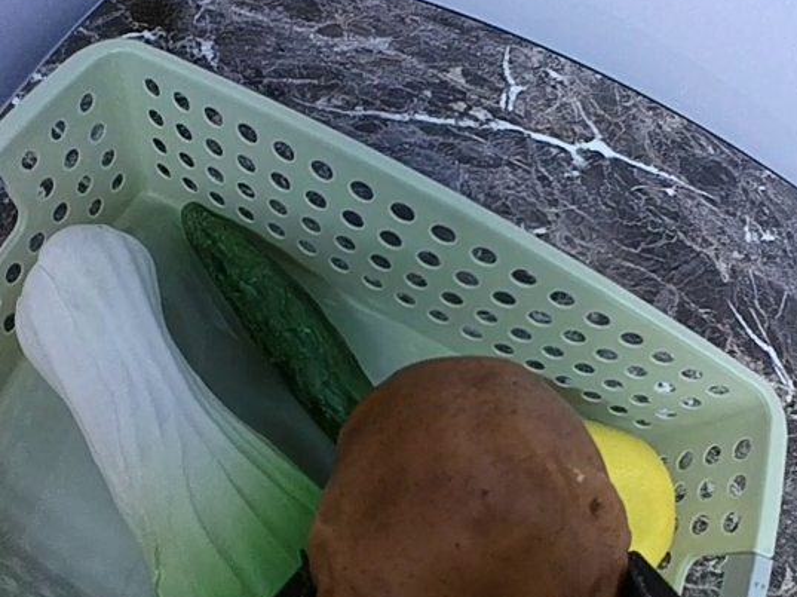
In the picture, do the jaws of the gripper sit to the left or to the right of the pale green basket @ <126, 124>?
right
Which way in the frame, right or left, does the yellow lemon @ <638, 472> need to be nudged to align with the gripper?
left
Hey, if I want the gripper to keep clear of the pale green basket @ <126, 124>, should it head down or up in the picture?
down
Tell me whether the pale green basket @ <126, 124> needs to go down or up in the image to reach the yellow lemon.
down
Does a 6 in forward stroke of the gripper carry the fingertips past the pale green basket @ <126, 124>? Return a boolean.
true
